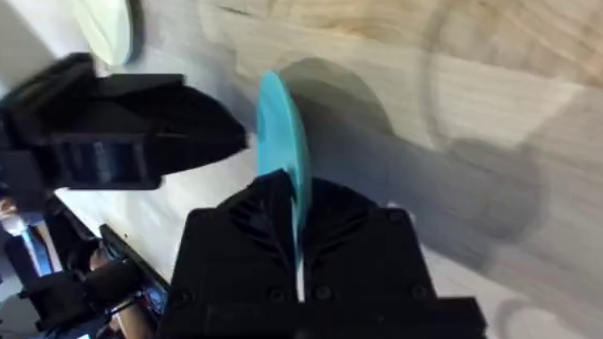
Pixel (135, 267) is at a depth of 571 mm.
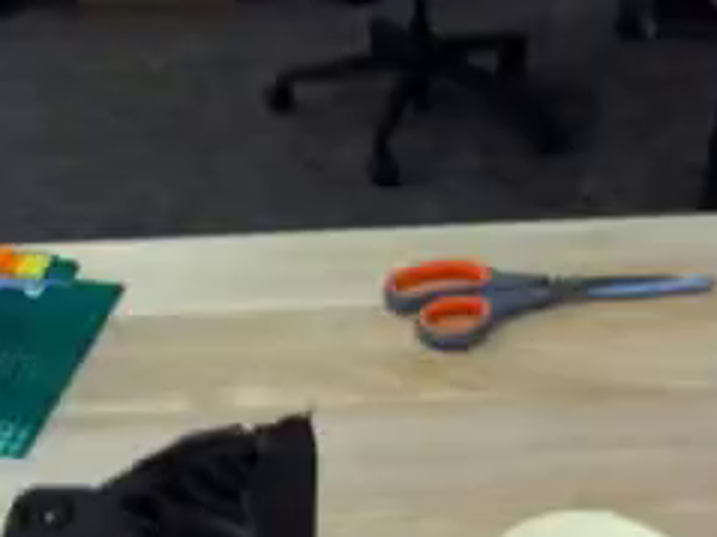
Pixel (637, 187) is at a depth of 2424 mm.
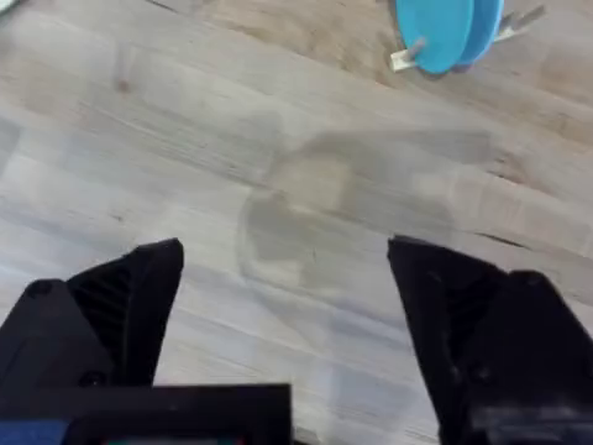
Pixel (94, 156) is at a depth of 443 mm.
